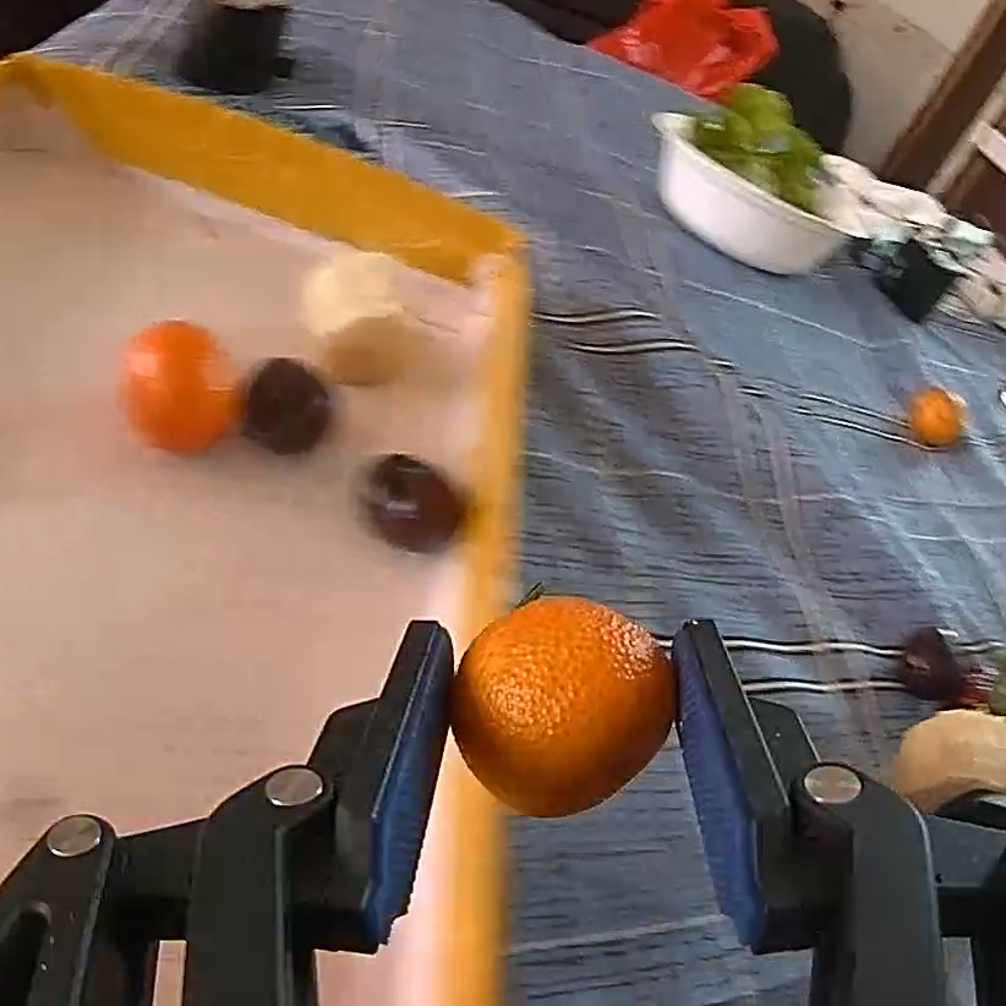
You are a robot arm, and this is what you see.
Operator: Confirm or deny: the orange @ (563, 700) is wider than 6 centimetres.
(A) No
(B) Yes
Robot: A
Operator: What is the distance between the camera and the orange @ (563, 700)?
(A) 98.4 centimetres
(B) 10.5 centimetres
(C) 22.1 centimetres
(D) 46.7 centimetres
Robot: B
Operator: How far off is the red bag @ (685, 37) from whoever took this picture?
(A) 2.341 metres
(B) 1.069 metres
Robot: B
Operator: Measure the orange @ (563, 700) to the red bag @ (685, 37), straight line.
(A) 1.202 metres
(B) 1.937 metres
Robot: A
